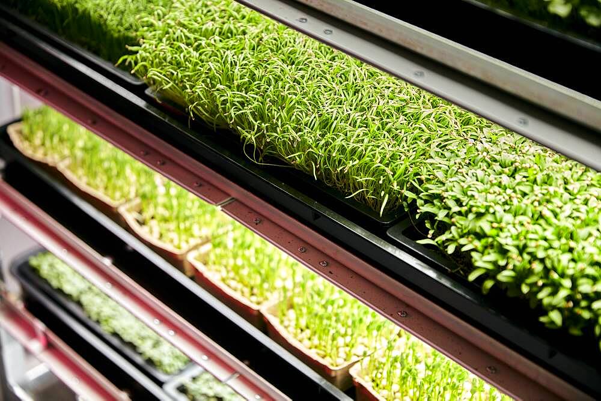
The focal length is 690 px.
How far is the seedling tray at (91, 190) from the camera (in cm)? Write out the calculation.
Endpoints: (56, 164), (119, 206)
Actual span ≈ 29.9 cm
Span in pixels = √((119 - 56)² + (206 - 164)²) = 76 px
Depth = focal length · actual span / span in pixels = 690 · 29.9 / 76 = 271.5 cm
